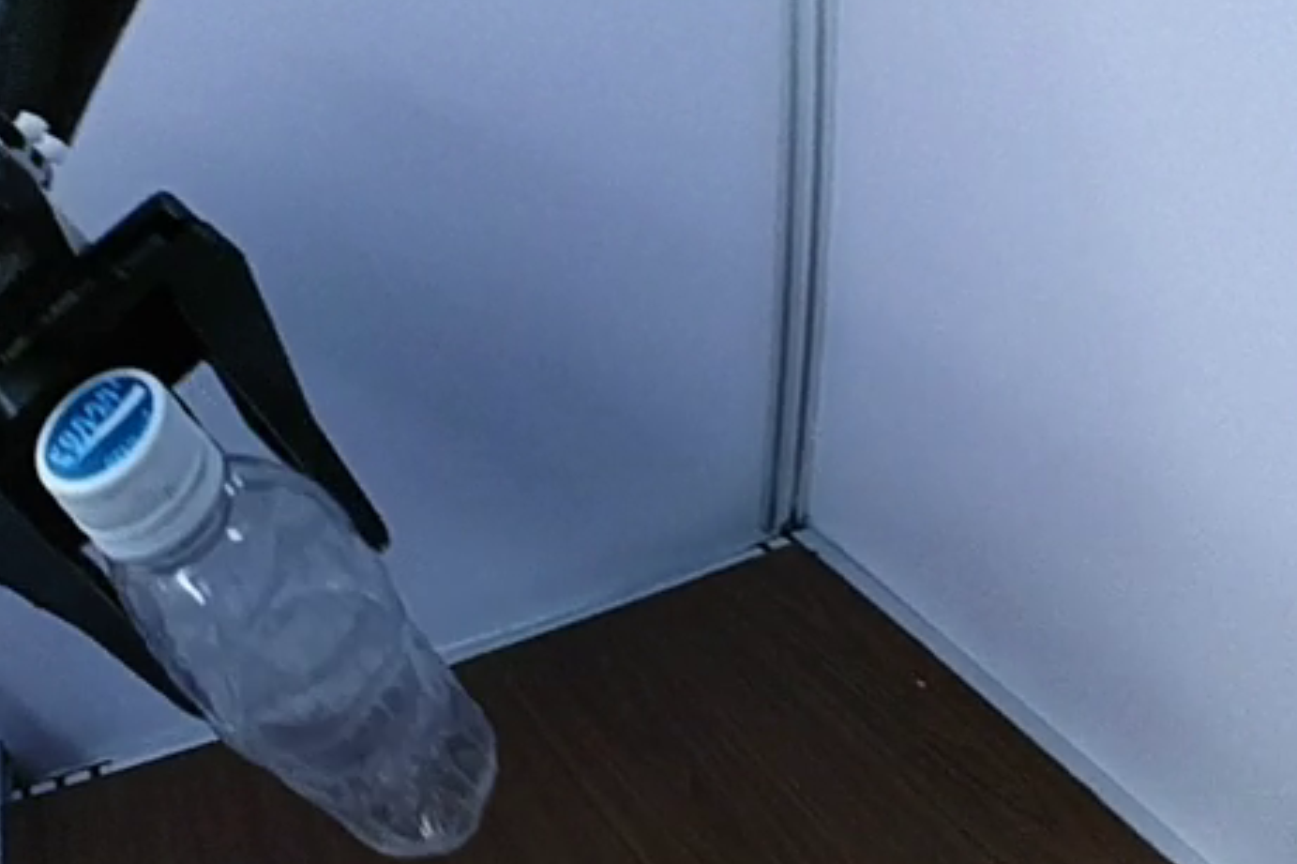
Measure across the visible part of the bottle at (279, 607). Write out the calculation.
Actual span ~ 4.9 cm
Edges: (183, 686), (362, 541)
Span in the image = sqrt((362 - 183)**2 + (686 - 541)**2) = 230 px
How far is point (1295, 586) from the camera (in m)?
0.425
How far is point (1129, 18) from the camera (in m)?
0.428
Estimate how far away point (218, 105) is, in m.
0.523
